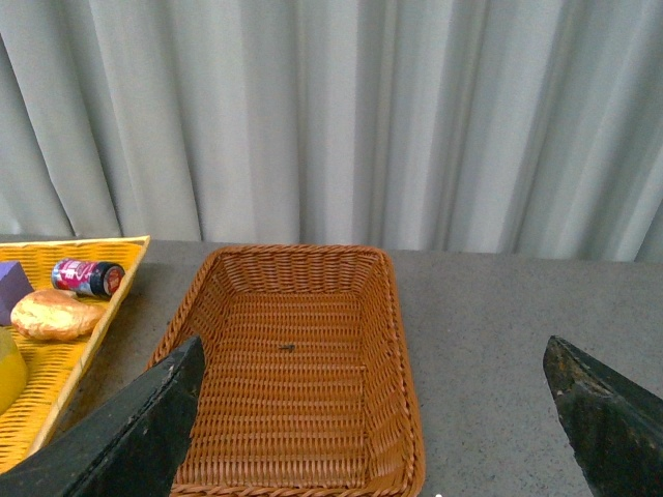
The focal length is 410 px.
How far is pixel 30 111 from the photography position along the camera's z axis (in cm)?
58.4

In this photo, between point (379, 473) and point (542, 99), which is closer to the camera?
point (379, 473)

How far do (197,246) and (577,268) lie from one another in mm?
630

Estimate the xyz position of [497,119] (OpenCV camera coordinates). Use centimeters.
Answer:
(24.1, -19.5, 59.7)

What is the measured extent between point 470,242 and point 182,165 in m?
0.491

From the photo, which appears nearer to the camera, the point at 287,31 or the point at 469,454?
the point at 469,454

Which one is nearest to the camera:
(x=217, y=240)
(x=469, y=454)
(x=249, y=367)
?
(x=469, y=454)

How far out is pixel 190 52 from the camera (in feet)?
1.866

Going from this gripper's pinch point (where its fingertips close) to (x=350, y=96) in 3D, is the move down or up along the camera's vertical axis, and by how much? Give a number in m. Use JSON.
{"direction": "up", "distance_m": 0.241}

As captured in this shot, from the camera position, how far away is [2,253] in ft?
1.903

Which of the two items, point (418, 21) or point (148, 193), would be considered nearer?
point (418, 21)

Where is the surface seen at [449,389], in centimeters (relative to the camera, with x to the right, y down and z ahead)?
(12.5, 14.6, 44.1)

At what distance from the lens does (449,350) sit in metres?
0.492

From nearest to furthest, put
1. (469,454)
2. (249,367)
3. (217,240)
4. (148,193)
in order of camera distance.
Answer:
(469,454) < (249,367) < (148,193) < (217,240)

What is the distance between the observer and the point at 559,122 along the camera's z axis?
0.612 metres

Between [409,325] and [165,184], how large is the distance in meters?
0.433

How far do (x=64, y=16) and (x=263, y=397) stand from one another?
56.9 cm

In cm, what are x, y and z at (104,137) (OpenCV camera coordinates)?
(-35.6, -18.2, 64.0)

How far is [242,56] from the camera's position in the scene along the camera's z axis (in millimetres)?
539

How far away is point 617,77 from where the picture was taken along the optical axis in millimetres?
540

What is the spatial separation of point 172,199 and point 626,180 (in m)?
0.719

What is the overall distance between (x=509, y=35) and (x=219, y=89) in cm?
40.0

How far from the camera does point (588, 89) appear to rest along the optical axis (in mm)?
571

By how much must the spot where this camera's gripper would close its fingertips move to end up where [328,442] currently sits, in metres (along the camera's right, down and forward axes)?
(-0.011, 0.149, 0.272)

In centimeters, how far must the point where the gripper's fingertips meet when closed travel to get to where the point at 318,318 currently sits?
42.4

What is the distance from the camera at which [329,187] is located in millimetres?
660

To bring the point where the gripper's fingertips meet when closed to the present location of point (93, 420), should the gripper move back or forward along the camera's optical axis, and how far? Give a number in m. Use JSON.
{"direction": "back", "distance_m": 0.031}
